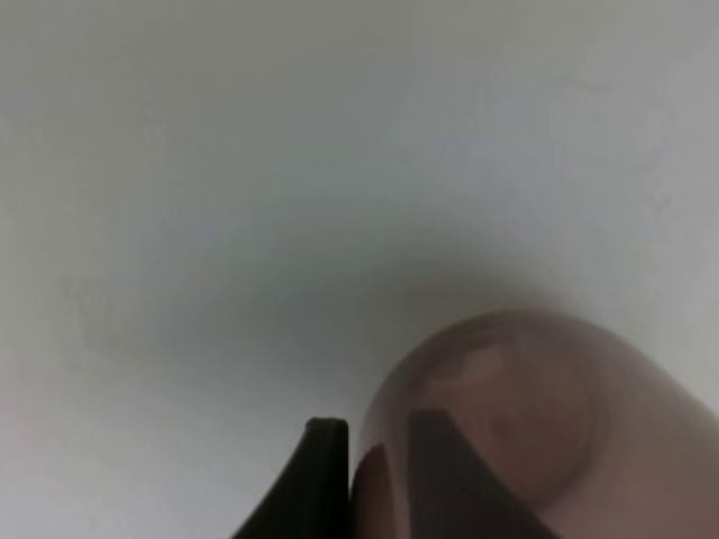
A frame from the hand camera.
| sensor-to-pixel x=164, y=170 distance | 4 inches |
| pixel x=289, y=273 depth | 4 inches |
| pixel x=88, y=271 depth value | 4 inches |
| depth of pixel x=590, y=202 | 4 inches |
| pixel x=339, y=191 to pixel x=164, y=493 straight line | 2 inches |
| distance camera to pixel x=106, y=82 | 4 inches |
